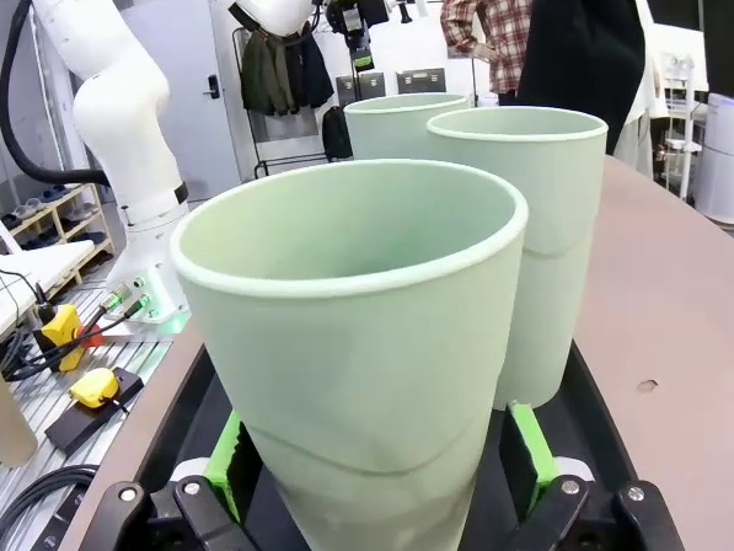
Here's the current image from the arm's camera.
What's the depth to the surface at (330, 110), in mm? 3701 mm.
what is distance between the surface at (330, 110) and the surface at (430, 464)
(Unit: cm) 391.6 cm.
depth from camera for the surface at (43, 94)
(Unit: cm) 258.3 cm.
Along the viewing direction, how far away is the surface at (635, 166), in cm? 143.3 cm.
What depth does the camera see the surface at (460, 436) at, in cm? 9.2 cm.
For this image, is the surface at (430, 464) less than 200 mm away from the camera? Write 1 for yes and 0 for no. 1
